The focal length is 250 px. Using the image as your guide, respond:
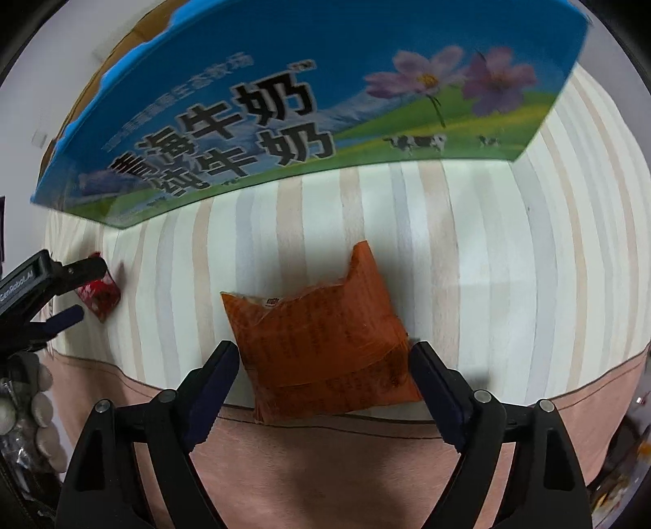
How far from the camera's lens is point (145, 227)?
14.6 centimetres

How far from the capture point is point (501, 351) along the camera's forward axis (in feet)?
0.297

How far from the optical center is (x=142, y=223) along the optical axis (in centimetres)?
14.9
